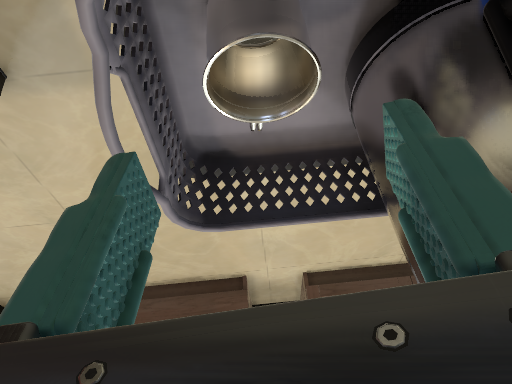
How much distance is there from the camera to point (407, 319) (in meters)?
0.061

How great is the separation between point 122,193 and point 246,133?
0.827 feet

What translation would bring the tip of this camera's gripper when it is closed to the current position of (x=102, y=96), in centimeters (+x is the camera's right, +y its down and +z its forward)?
(-8.3, -4.0, 7.8)

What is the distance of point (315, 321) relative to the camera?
6.4 cm

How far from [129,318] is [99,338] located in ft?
0.167

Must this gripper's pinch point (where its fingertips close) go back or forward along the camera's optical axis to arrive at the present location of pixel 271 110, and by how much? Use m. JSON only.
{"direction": "forward", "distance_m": 0.112}

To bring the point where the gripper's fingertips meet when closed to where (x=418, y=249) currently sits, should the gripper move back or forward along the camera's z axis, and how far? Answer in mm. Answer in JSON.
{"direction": "back", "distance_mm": 37}

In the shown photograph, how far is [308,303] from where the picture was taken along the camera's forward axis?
0.219 feet

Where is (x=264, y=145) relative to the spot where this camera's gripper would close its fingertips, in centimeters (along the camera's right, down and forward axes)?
(0.5, -3.1, 24.1)

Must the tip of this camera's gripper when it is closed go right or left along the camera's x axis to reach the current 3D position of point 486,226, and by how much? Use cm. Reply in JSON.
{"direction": "right", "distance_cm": 4.2}

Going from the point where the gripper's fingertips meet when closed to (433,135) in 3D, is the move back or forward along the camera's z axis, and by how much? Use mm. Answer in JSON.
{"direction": "back", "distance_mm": 36}

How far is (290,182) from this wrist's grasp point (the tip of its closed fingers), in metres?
0.242

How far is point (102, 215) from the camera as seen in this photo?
0.120 metres

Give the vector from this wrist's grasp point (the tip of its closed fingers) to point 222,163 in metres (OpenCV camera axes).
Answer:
(-0.033, -0.016, 0.247)

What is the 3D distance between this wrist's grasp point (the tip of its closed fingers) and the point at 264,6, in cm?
11.3

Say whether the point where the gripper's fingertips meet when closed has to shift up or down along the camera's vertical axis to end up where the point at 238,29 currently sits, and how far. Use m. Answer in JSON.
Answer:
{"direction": "up", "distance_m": 0.071}

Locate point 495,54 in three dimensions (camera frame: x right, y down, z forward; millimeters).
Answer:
(126, -72, 231)

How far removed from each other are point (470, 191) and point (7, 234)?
1624 millimetres

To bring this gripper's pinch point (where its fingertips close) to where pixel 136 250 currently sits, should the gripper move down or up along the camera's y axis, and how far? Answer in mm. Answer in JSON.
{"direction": "down", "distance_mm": 28}

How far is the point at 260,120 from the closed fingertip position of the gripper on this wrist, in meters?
0.115
